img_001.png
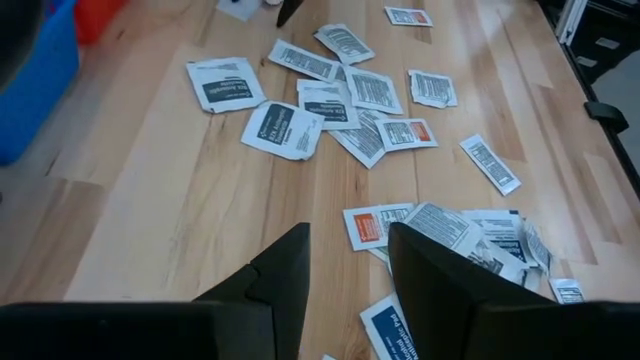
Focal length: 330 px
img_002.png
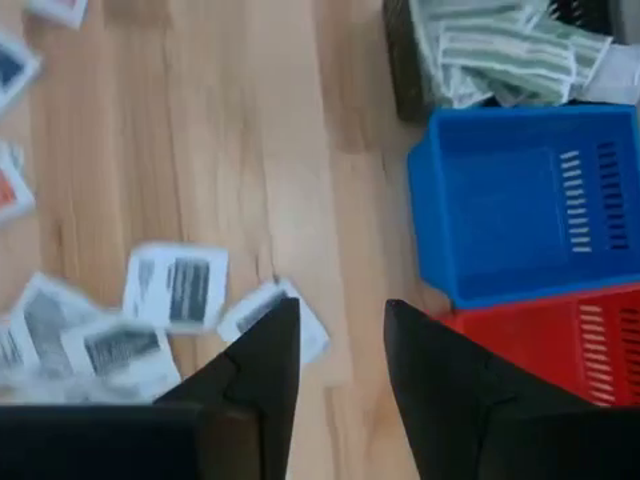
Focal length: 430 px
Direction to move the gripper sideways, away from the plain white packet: left.
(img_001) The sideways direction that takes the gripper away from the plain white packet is right.
